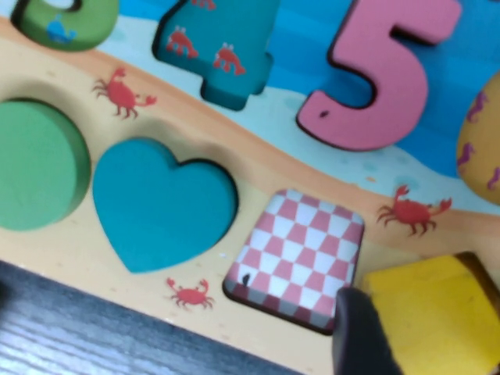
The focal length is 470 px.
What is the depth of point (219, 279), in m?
0.125
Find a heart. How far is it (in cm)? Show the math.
Pixel: (166, 210)
Opposite edges: (101, 221), (228, 173)
Size in pixels = √((228 - 101)² + (221 - 173)²) = 136 px
Real size ≈ 3.4 cm
Distance = focal length · real size / size in pixels = 470 · 3.4 / 136 = 11.8 cm
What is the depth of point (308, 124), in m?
0.111
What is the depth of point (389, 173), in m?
0.115
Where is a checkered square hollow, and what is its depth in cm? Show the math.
Pixel: (298, 257)
Opposite edges: (275, 313), (318, 200)
Size in pixels = √((318 - 275)² + (313 - 200)²) = 121 px
Real size ≈ 3.3 cm
Distance = focal length · real size / size in pixels = 470 · 3.3 / 121 = 12.8 cm
